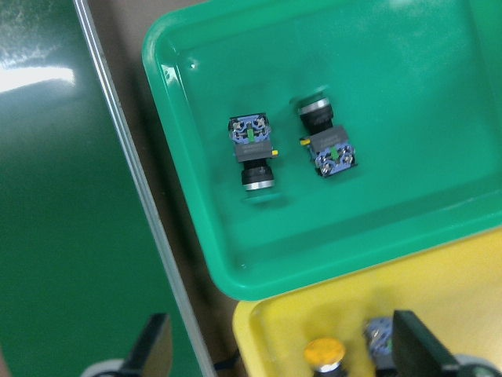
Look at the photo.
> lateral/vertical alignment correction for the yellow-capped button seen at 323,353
5.4 cm right / 11.2 cm down
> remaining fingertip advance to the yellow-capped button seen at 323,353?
17.1 cm
